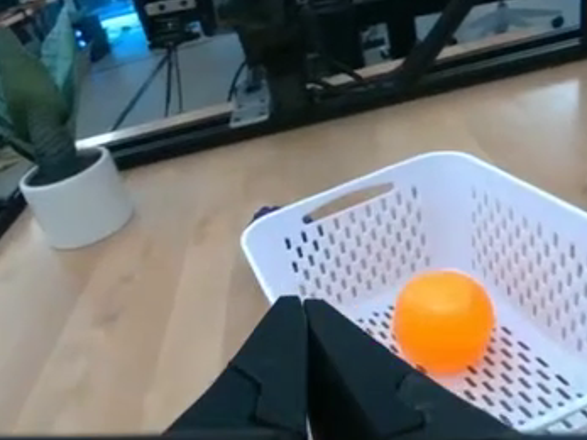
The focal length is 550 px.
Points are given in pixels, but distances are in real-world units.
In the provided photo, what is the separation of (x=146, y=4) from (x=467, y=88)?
15.04 inches

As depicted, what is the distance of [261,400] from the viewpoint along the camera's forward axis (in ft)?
0.214

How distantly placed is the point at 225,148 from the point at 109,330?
12.91 inches

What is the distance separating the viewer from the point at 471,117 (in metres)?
0.590

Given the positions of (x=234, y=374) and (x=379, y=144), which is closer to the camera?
(x=234, y=374)

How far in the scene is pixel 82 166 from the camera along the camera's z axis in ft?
1.817

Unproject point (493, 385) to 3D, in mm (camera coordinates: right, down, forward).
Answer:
(102, 85, 285)

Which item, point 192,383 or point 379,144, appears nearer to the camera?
point 192,383

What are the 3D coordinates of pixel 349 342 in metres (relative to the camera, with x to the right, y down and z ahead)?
(0.008, 0.019, 0.084)

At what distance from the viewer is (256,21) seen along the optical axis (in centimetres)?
45.5

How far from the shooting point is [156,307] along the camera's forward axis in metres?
0.429

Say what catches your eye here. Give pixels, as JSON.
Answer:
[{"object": "tupperware", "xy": [496, 291]}]

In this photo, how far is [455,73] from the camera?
66.2 centimetres

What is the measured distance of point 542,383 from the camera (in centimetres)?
28.0

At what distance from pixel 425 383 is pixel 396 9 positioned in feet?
3.246

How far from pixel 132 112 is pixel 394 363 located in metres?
3.610

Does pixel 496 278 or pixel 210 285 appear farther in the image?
pixel 210 285

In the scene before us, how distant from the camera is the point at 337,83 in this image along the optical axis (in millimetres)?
725
